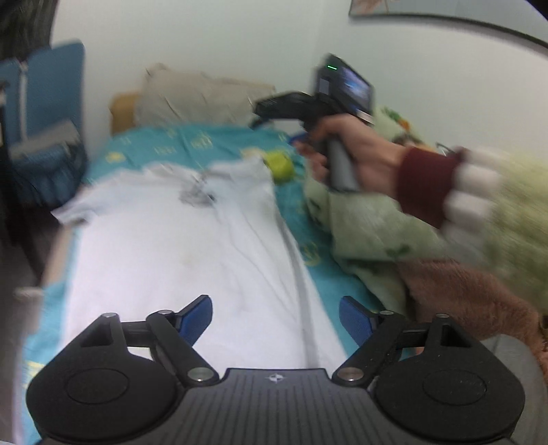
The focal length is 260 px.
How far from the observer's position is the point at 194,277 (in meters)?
0.38

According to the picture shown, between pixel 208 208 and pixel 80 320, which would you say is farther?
pixel 208 208

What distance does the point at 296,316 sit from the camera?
37.0cm

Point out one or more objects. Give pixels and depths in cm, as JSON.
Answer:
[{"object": "white garment", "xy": [178, 249], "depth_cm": 41.6}, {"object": "teal bedsheet", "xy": [192, 144], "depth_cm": 90.4}]

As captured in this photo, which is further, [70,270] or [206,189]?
[206,189]

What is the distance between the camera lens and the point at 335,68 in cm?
28.7

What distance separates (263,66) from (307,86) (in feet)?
1.04

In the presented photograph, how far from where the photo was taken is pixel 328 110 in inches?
12.09

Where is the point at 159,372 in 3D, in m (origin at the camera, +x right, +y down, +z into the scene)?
(-0.031, 0.036, 0.056)

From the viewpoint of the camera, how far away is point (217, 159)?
82.9 centimetres

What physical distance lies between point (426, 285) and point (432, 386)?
1.179 feet

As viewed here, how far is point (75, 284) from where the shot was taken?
313 mm

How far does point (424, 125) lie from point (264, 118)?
2.457 feet

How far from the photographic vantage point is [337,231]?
47.7cm

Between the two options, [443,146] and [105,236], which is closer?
[105,236]

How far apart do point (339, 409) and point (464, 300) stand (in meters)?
0.38

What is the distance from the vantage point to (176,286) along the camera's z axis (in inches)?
14.26

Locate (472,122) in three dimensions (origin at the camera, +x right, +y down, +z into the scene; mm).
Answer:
(643, -386, 590)
